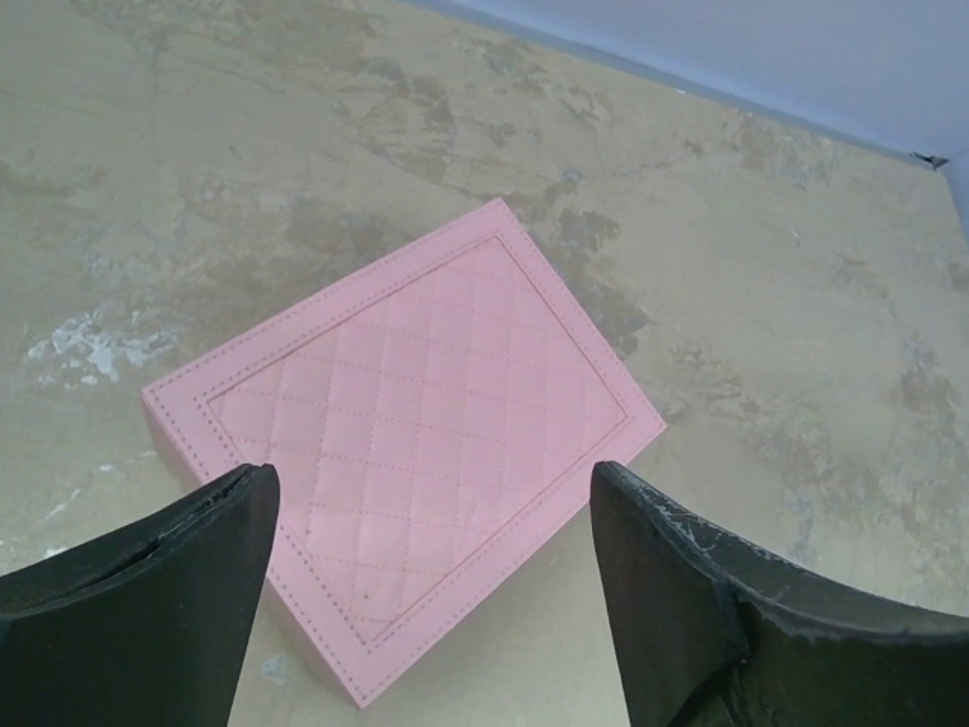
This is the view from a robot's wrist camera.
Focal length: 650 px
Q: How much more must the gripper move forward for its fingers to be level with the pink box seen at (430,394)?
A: 13.5 cm forward.
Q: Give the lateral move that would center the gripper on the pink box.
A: My estimate is 1.0 cm left.
